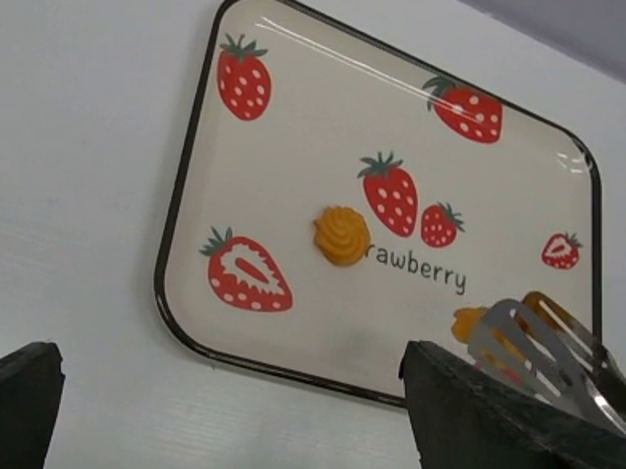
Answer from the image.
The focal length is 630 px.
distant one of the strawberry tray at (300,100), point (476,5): point (476,5)
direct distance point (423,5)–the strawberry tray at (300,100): 16.6 cm
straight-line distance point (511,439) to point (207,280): 30.2 cm
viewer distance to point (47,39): 37.8 cm
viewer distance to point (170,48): 41.6 cm
